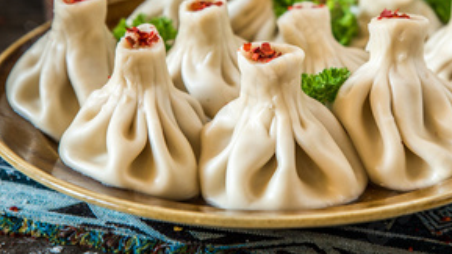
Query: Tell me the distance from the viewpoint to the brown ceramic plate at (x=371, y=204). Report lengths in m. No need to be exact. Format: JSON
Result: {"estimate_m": 0.62}
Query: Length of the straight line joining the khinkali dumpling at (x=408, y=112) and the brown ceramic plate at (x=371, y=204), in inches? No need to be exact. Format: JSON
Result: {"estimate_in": 2}
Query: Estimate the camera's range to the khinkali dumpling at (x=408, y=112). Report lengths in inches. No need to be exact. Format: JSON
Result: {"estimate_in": 26}
